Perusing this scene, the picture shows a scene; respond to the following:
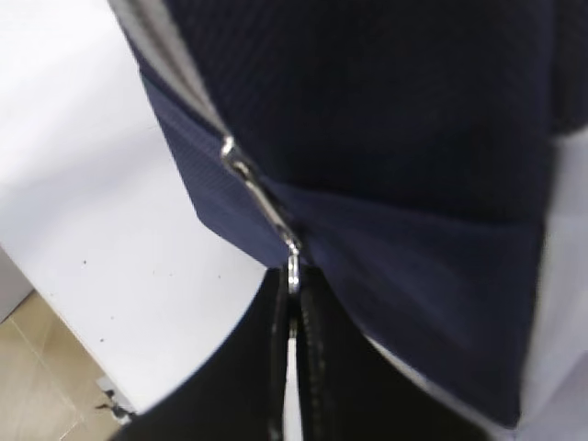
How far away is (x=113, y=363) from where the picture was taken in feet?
0.594

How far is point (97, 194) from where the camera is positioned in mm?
241

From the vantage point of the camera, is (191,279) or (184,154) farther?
(191,279)

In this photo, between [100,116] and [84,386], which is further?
[84,386]

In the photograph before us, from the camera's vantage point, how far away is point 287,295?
10.1 cm

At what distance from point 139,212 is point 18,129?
0.437 feet

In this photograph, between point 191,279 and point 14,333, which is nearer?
point 191,279

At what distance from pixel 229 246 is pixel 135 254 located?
0.045m

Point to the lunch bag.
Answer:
(386, 138)

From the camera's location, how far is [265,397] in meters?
0.065

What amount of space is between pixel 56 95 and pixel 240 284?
0.701 feet

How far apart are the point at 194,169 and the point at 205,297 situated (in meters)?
0.071

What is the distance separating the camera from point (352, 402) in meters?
0.064

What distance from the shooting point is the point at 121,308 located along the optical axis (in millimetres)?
195

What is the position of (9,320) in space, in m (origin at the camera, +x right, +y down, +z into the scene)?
(-0.672, 0.274, 1.067)

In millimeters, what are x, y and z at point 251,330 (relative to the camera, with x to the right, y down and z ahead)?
(-9, 24, 86)

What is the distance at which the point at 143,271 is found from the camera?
205 millimetres

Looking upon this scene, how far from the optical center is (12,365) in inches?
38.92
